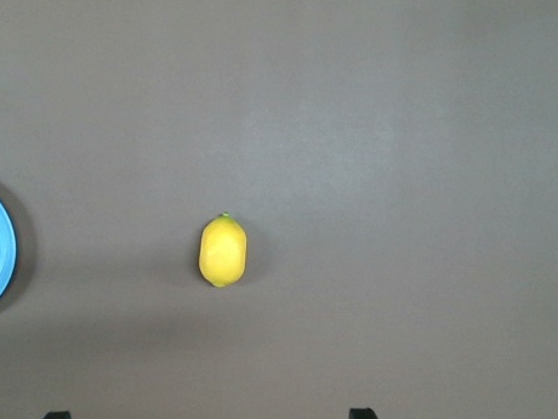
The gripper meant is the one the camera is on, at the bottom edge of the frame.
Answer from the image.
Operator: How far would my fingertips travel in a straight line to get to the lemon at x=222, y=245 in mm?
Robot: approximately 409 millimeters
